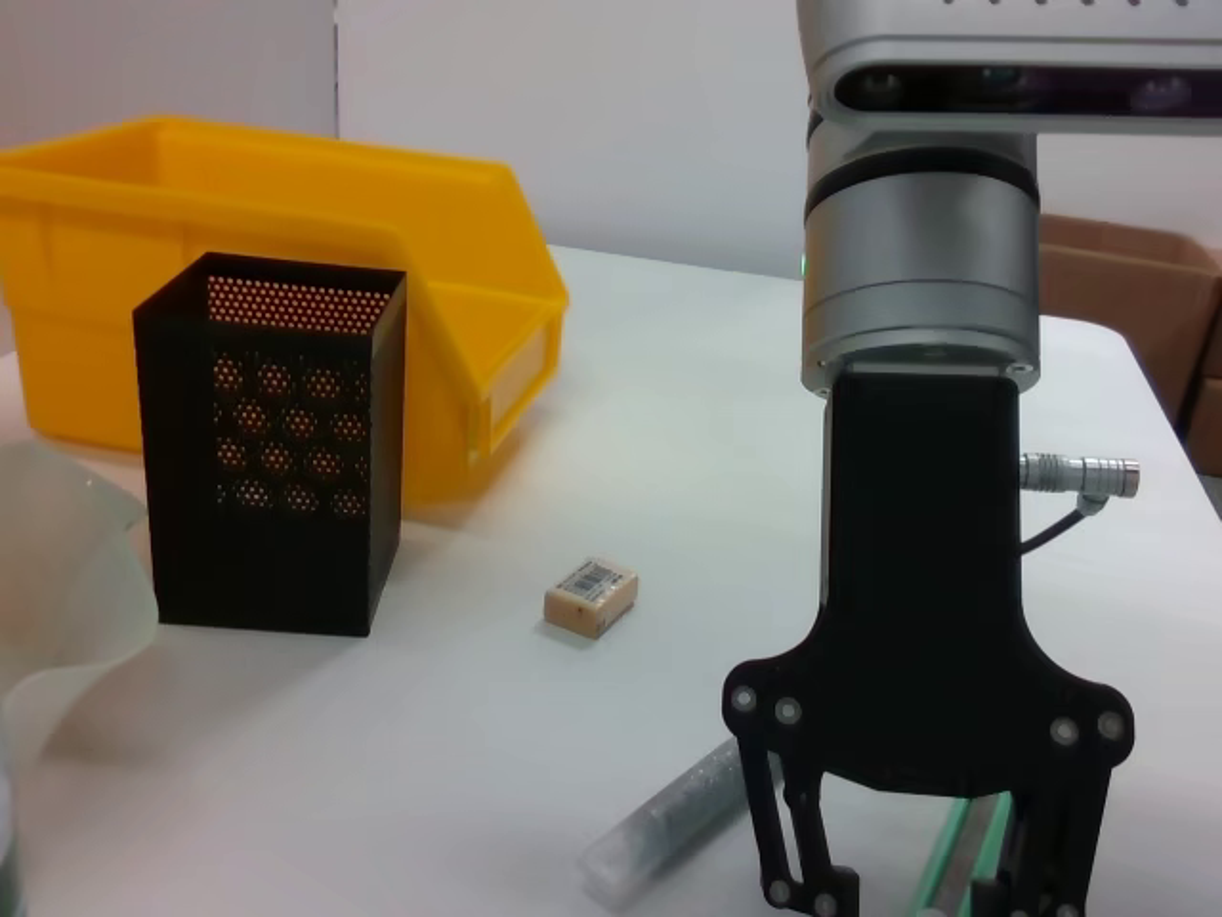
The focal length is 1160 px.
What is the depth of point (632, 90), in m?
0.874
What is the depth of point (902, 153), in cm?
25.6
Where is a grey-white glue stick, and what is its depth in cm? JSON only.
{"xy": [661, 822], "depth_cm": 31.1}
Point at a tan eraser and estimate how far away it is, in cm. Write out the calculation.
Location: (587, 597)
Opposite edges: (570, 573), (613, 624)
Size in pixels = sqrt((613 - 570)**2 + (624 - 573)**2) = 67 px
True size ~ 2.5 cm
Distance from the camera = focal length * true size / size in pixels = 1160 * 2.5 / 67 = 43.3 cm
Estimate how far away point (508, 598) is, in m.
0.428
